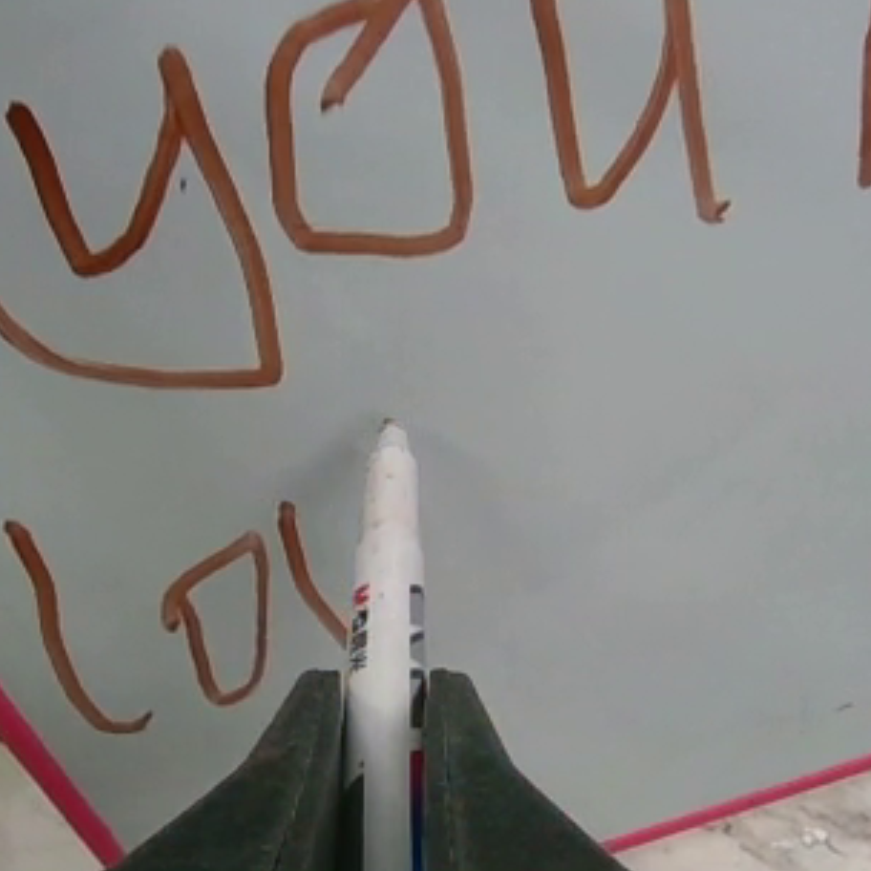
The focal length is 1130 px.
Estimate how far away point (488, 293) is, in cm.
18.1
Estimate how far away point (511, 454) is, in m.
0.205
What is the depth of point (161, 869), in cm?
8.4
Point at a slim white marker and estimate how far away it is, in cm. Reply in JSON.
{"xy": [385, 677], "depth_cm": 13.7}
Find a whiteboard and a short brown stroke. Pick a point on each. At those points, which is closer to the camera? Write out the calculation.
Whiteboard: pixel (855, 431), depth ≈ 22.3 cm
Short brown stroke: pixel (371, 10), depth ≈ 14.6 cm
Compare the depths: 14.6 < 22.3
Closer to the camera: short brown stroke
